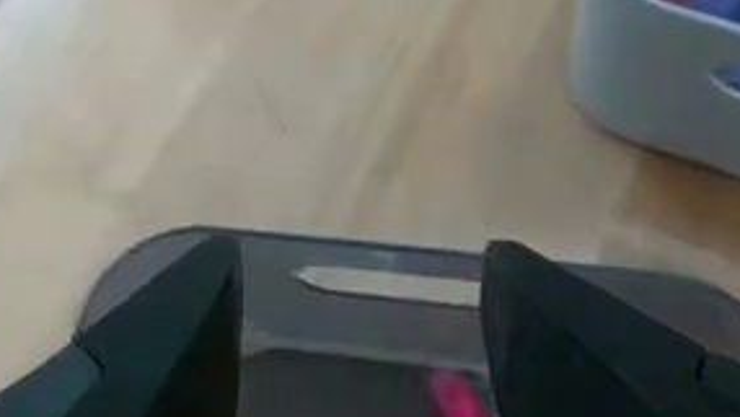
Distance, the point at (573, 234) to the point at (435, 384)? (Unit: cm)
~6.2 centimetres
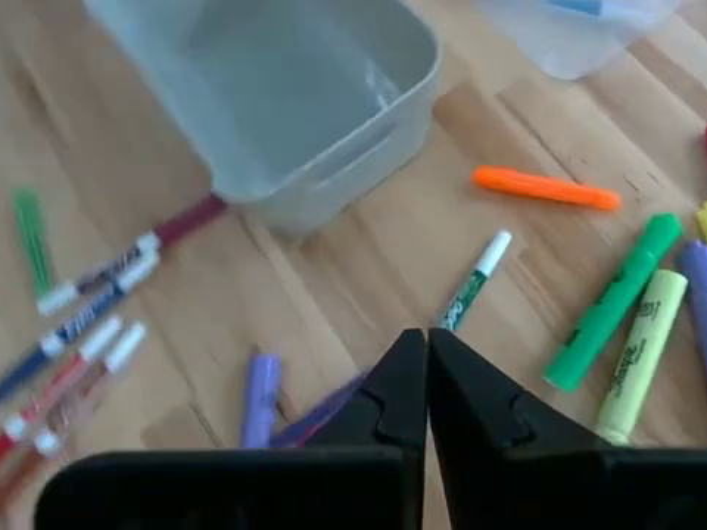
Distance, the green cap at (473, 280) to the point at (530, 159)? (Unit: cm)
~9.1 centimetres
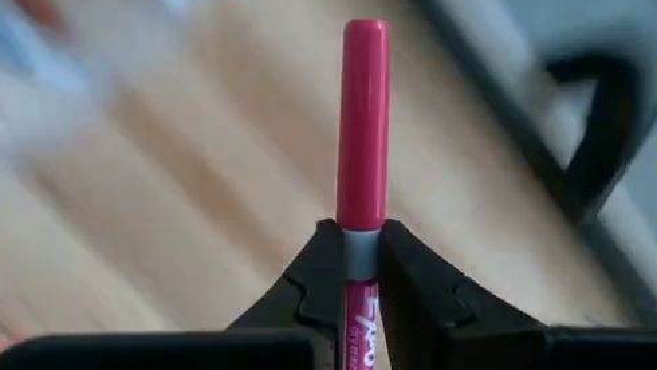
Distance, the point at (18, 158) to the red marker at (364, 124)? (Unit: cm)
~15.5 centimetres
